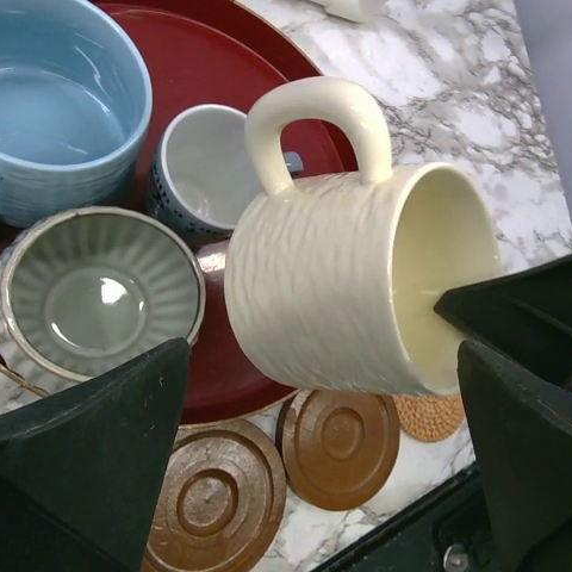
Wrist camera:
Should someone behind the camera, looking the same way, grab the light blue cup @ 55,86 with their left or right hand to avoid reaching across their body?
Left.
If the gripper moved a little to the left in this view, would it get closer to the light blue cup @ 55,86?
Yes.
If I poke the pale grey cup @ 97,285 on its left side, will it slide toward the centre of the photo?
Yes.
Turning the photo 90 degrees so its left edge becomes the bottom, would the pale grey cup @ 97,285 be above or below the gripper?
Below.
